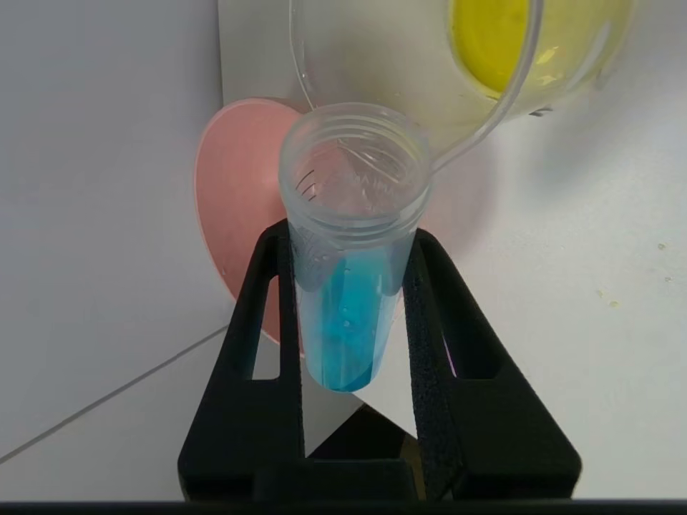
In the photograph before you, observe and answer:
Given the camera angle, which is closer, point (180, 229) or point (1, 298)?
point (1, 298)

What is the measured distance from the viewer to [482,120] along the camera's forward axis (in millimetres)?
229

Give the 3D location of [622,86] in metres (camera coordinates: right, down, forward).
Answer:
(0.111, -0.068, 0.190)

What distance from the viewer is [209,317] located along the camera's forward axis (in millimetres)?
421

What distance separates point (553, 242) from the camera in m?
0.232

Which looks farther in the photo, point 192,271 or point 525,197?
point 192,271

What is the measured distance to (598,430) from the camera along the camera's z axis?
25.7cm

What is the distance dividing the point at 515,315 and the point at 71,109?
283mm

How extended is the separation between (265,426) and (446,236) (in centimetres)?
21.4

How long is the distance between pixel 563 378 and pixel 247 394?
230 millimetres

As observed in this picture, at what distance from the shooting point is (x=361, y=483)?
0.062m

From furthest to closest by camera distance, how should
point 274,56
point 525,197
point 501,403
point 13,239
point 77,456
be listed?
point 77,456 → point 274,56 → point 13,239 → point 525,197 → point 501,403

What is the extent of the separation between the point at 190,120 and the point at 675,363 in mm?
323

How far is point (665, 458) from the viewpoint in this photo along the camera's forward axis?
0.786ft

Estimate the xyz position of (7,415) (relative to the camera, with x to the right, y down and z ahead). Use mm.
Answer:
(-226, 106, 293)

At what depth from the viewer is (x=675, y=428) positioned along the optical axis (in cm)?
23.0

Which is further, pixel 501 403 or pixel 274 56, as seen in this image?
pixel 274 56

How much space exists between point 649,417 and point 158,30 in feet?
1.163

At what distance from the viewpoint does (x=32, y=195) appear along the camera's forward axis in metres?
0.262

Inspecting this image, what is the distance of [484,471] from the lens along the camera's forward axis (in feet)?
0.215

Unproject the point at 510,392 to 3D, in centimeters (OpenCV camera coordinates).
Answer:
(2.7, 2.2, 7.7)

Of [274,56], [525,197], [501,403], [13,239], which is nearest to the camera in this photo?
[501,403]
